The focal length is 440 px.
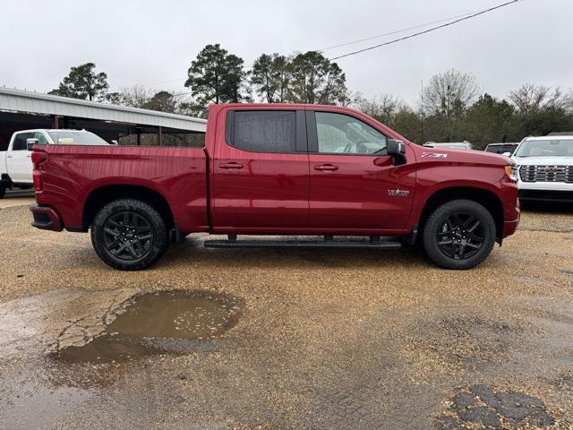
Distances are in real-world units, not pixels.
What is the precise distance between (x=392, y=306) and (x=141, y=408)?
7.98 ft

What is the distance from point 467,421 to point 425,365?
629 mm

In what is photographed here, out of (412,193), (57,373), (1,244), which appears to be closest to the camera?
(57,373)

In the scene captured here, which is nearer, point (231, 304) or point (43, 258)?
point (231, 304)

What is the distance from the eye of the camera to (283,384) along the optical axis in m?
2.84

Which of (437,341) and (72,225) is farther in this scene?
(72,225)

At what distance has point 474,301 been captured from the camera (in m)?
4.28

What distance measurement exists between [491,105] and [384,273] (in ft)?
137

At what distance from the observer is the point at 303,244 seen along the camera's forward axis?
516 centimetres

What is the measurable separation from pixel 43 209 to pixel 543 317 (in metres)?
5.35

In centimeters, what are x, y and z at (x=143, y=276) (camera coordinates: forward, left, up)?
(505, 164, -70)

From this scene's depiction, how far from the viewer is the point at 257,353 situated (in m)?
3.24

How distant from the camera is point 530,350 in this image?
10.8ft

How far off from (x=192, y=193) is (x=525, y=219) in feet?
24.5

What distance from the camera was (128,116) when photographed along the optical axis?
23.2 metres

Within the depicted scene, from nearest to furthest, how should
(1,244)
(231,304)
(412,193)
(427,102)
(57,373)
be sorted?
(57,373)
(231,304)
(412,193)
(1,244)
(427,102)

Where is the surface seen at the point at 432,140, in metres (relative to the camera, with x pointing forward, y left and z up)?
(38.28, -12.73, 6.50)

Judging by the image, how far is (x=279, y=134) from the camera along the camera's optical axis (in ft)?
16.8

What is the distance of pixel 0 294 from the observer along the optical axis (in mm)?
4492

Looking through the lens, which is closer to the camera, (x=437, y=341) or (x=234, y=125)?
(x=437, y=341)

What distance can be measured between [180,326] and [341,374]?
1486mm

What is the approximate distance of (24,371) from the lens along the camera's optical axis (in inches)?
118

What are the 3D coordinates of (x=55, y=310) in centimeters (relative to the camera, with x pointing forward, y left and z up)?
(405, 213, -88)
